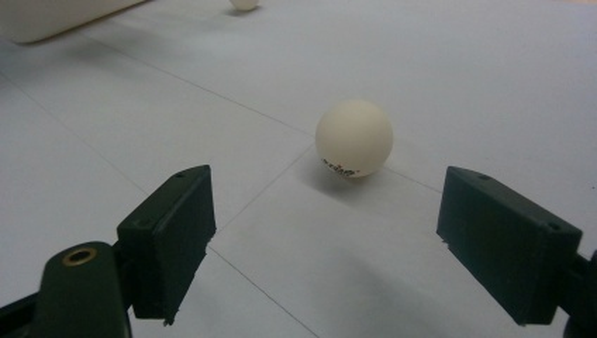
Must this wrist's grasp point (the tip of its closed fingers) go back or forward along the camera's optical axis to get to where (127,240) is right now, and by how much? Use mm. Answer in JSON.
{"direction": "back", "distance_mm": 49}

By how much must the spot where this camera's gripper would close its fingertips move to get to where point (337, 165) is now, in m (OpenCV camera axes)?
(0.011, -0.008, 0.040)

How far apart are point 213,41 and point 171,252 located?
0.292 metres

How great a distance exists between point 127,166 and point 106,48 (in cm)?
20.6

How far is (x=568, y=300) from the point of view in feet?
0.208

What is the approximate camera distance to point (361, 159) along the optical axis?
0.146 meters

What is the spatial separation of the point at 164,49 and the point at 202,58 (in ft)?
0.172

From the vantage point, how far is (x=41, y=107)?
25.2 centimetres

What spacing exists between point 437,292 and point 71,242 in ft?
0.581

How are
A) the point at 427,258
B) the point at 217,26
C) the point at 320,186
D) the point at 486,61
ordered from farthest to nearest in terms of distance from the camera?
the point at 217,26 → the point at 486,61 → the point at 320,186 → the point at 427,258

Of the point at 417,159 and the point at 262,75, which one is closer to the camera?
the point at 417,159

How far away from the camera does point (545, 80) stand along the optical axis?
216 mm

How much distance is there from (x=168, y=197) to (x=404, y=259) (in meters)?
0.104

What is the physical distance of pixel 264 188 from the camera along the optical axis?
170 mm

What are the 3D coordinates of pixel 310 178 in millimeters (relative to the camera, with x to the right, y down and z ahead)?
(7, 5, 173)

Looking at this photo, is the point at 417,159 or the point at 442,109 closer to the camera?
the point at 417,159

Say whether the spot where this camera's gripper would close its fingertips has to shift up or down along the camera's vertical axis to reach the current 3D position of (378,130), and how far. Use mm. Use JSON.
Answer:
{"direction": "up", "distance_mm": 25}

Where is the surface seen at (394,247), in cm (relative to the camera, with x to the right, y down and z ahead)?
(4.4, 3.6, 13.9)

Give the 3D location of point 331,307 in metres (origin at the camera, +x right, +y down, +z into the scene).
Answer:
(0.014, 0.056, 0.123)

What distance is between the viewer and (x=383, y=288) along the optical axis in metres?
0.127

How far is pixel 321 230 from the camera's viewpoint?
14.9 centimetres

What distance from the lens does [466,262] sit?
8.6cm

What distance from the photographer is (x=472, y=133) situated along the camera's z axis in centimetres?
18.6

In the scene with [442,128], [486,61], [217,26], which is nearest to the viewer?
[442,128]

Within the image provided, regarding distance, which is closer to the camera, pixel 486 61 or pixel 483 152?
pixel 483 152

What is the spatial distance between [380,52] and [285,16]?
136mm

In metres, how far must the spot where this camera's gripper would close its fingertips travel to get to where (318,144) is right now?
0.049
